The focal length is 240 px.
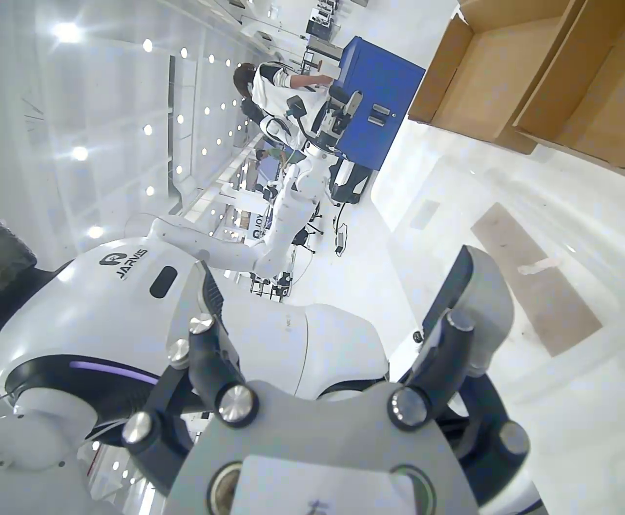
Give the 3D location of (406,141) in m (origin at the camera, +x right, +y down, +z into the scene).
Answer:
(0.236, -0.300, 0.658)

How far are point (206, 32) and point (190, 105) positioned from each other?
1.493m

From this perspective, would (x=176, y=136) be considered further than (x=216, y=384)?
Yes

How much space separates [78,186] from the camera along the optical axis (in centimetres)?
292.2

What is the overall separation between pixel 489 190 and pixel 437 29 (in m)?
2.647

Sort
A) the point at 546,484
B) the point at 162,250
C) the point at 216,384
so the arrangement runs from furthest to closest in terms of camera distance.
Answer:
1. the point at 162,250
2. the point at 546,484
3. the point at 216,384

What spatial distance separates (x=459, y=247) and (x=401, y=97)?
1.282 m

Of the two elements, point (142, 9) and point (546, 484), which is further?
point (142, 9)

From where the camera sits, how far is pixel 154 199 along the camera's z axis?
447.3 centimetres

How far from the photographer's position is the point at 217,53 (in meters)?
4.912

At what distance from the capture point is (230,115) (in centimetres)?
597.2

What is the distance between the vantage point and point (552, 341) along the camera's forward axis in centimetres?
25.1

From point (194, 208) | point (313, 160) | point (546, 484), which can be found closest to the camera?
point (546, 484)

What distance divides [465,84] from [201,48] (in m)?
6.056

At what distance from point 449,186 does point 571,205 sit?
158mm

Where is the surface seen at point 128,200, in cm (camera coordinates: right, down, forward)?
(-342.1, -82.8, 386.4)

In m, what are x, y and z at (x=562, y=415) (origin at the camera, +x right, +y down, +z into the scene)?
(0.247, 0.175, 0.221)

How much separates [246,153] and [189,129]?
4.627 feet

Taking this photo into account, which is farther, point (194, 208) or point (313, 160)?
point (194, 208)

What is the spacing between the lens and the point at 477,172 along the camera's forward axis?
40.9 centimetres

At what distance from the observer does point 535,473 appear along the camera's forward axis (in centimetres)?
22.3

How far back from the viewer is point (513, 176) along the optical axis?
34.4cm

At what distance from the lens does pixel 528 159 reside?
326 mm
